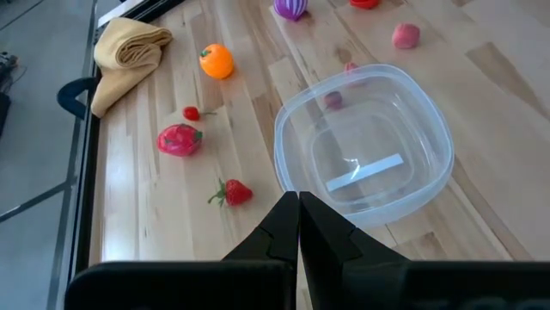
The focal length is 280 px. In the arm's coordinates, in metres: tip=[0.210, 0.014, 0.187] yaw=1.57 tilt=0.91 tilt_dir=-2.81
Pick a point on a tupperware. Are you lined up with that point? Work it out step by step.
Tupperware: pixel (365, 145)
Spot straight below the gripper: (366, 266)
Offset right in the image ≈ 0.019 m
Offset up in the image ≈ 0.129 m
Image right, in the arm's axes = (cos(yaw), sin(yaw)) = (cos(1.57), sin(1.57)) = (0.001, 1.000)
Image up, in the arm's axes = (-sin(yaw), cos(yaw)) = (-1.000, 0.001)
Move = offset right × image right + offset up × image up = 0.019 × (0.001, 1.000) + 0.129 × (-1.000, 0.001) = (-0.129, 0.019) m
Target = tip + move = (0.210, 0.014) + (-0.129, 0.019) = (0.081, 0.033) m
Distance to move = √((-0.129)² + 0.019²) = 0.130 m
Lined up (within 0.02 m)? 0.130 ≥ 0.02, so no
